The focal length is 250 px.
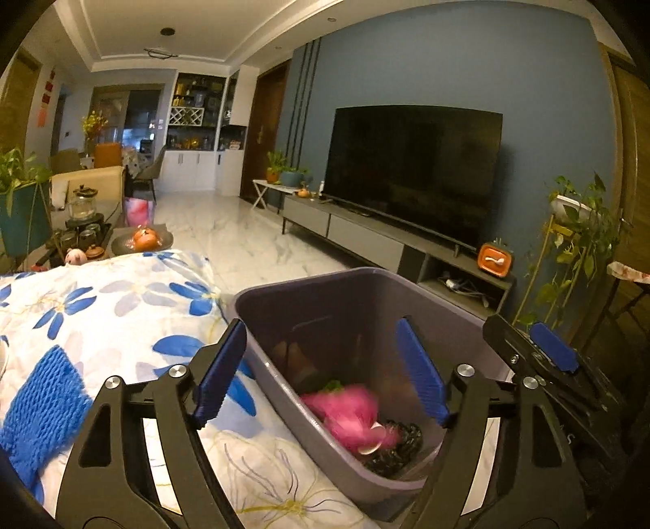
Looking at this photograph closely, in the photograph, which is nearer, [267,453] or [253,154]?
[267,453]

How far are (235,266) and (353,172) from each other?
1138 mm

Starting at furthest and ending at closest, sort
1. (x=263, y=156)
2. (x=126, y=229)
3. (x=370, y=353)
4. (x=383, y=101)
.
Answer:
(x=263, y=156), (x=383, y=101), (x=126, y=229), (x=370, y=353)

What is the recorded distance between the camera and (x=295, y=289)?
26.3cm

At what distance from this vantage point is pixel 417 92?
1424 mm

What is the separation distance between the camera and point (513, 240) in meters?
1.129

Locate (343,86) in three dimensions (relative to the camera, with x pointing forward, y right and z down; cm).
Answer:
(196.5, 18.9, -167.1)

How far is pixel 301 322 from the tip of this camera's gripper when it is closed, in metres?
0.156

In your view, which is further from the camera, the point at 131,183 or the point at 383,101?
the point at 131,183

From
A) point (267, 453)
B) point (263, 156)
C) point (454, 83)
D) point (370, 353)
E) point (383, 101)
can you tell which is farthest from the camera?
point (263, 156)

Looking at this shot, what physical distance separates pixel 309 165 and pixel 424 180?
1.436 metres

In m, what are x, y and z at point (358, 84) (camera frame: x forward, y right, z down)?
(1.813, 0.320, -1.590)

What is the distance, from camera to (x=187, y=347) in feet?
0.566

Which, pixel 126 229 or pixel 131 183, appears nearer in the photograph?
pixel 126 229

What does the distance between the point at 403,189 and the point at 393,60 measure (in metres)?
1.173

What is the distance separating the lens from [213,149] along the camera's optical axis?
395.6 cm

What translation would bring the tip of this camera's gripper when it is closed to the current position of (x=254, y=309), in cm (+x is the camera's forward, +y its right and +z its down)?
(10.2, -6.7, 1.3)

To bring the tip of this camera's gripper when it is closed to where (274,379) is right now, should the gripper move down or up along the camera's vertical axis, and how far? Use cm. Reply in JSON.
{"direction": "down", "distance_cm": 3.8}

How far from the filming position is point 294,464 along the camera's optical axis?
0.406 feet

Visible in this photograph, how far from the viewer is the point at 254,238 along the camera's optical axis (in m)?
2.162

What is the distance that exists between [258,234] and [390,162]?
1.332 m

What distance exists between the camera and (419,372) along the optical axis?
0.084 m

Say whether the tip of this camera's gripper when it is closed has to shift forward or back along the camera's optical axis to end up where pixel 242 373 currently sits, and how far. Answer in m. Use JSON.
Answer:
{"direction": "forward", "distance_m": 0.053}

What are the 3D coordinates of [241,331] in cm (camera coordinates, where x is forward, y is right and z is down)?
(10.5, -3.7, 3.2)

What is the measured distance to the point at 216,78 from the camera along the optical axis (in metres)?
3.353

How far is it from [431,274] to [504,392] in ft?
4.403

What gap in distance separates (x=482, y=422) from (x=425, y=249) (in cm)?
133.5
